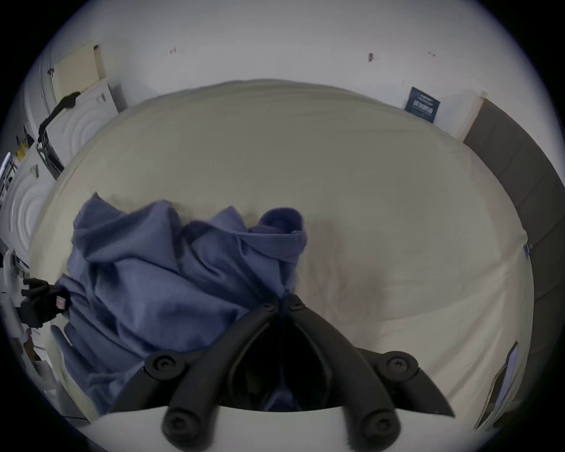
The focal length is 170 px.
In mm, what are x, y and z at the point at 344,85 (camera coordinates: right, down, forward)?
(273, -624, 533)

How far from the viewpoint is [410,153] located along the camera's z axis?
228mm

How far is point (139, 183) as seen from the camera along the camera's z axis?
18.0 centimetres

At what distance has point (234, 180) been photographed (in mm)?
176

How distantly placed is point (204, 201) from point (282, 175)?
8.8 cm

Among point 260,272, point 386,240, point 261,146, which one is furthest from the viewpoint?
point 261,146

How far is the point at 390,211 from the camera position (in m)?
0.16

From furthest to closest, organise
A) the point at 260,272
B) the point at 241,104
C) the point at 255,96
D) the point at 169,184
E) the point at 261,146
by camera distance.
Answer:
the point at 255,96, the point at 241,104, the point at 261,146, the point at 169,184, the point at 260,272

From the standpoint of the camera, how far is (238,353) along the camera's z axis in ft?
0.17

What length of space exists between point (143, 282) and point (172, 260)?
3.1cm

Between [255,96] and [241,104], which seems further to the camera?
[255,96]

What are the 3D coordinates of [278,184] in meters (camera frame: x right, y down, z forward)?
(-0.004, -0.044, 0.173)

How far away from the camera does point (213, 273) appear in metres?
0.12

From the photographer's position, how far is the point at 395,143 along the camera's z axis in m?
0.24

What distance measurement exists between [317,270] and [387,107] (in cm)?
61.5

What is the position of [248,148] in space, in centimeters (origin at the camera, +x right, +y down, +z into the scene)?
(-4.7, -10.6, 20.8)

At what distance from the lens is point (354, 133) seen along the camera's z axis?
9.61 inches

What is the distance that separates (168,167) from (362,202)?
0.844 ft

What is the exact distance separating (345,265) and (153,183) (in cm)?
25.0

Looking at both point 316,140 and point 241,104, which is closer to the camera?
point 316,140

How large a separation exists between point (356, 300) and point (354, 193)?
0.11 meters

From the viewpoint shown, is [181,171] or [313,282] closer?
[313,282]

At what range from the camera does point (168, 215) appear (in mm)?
122
